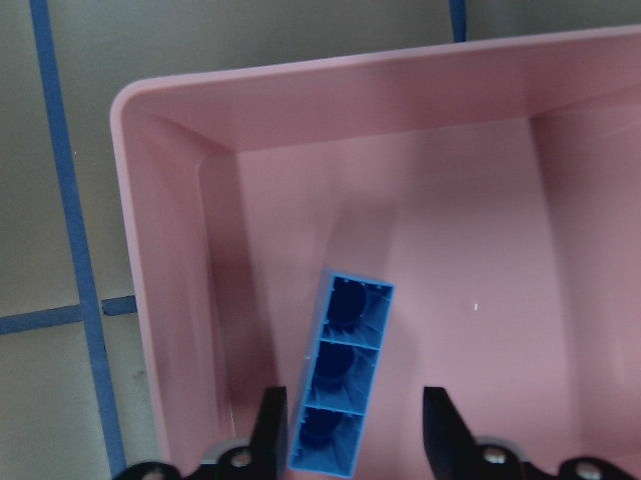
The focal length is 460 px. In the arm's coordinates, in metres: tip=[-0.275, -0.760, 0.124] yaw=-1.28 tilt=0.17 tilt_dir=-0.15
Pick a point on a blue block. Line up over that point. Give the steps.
Blue block: pixel (353, 304)
Going straight down, the gripper lands at: (332, 348)
Gap right in the picture ~ 0.014 m
Gap up in the picture ~ 0.025 m
Picture right, in the arm's axes = (cos(yaw), sin(yaw)) = (cos(-1.28), sin(-1.28)) = (0.287, -0.958)
Picture up, in the arm's axes = (-sin(yaw), cos(yaw)) = (0.958, 0.287)
Move = gap right * picture right + gap up * picture up = 0.014 * (0.287, -0.958) + 0.025 * (0.958, 0.287) = (0.028, -0.006) m
Target = tip + move = (-0.275, -0.760) + (0.028, -0.006) = (-0.247, -0.766) m
Length of the move = sqrt(0.028**2 + (-0.006)**2) = 0.029 m
Lined up before the move (within 0.02 m)? 0.029 >= 0.02, so no
